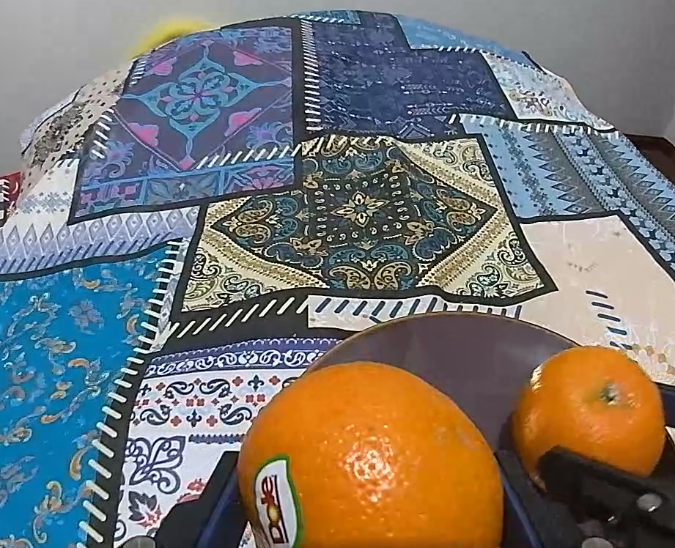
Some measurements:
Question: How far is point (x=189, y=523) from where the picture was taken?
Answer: Approximately 2.9 in.

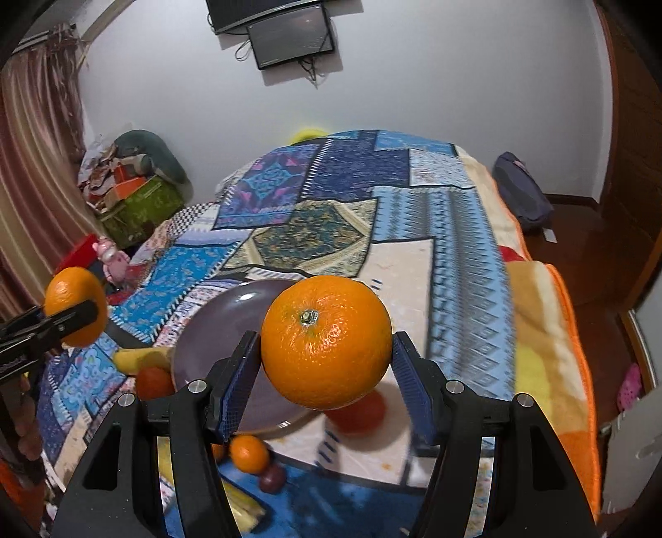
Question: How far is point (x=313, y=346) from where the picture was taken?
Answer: Approximately 3.7 in.

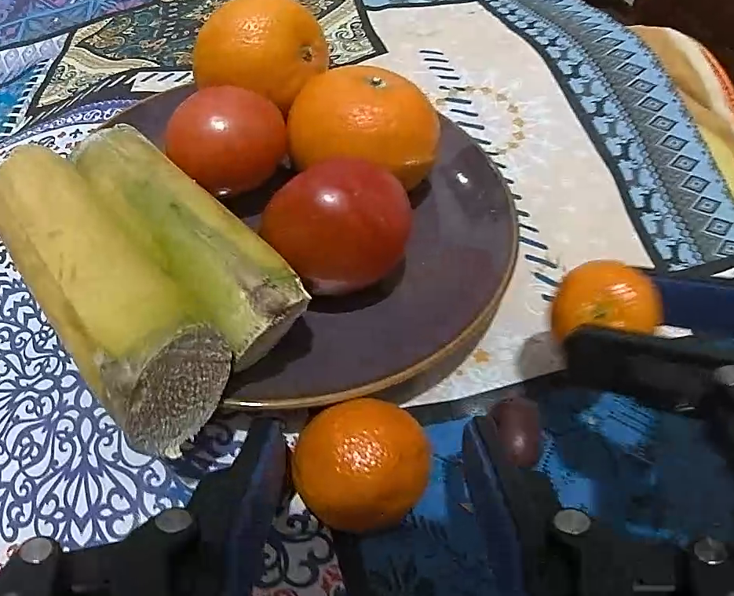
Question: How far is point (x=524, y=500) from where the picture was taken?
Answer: Approximately 3.2 in.

